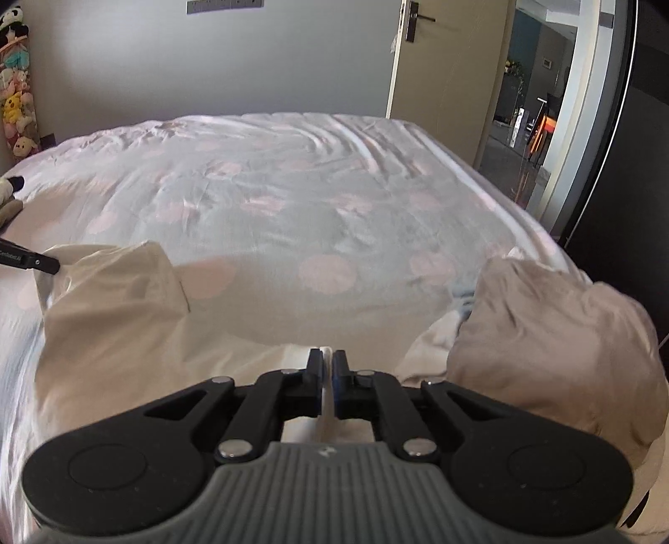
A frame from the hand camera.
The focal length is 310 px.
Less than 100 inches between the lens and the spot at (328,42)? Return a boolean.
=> True
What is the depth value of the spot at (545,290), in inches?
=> I'd estimate 9.2 inches.
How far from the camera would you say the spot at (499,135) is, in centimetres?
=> Roughly 351.6 centimetres from the viewpoint.
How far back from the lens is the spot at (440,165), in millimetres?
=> Maybe 747 millimetres.
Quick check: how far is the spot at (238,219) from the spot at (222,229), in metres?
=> My estimate is 0.033 metres.
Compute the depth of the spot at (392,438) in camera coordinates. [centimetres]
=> Looks like 5.9 centimetres.
